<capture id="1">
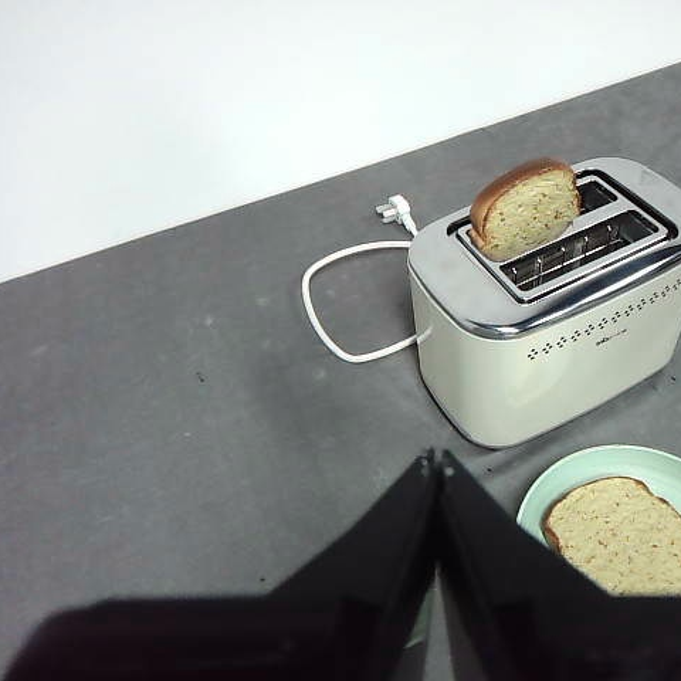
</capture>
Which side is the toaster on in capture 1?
right
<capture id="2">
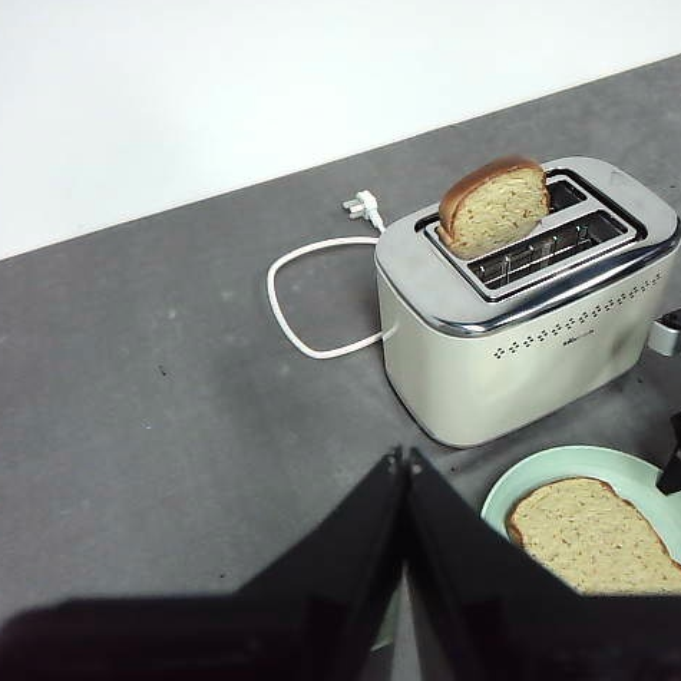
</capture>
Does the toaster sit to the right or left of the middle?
right
